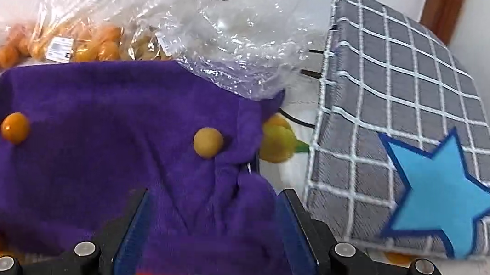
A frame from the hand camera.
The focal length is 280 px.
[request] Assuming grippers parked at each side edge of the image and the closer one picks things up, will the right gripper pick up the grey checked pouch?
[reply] yes
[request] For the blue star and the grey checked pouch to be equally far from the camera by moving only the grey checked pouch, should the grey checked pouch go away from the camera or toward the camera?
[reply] toward the camera
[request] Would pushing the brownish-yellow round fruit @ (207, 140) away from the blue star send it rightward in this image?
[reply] no
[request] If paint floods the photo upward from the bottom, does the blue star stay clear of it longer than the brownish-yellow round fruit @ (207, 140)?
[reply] no
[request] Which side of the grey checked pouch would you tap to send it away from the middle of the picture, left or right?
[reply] left
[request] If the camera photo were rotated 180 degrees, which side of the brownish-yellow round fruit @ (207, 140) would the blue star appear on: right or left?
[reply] left
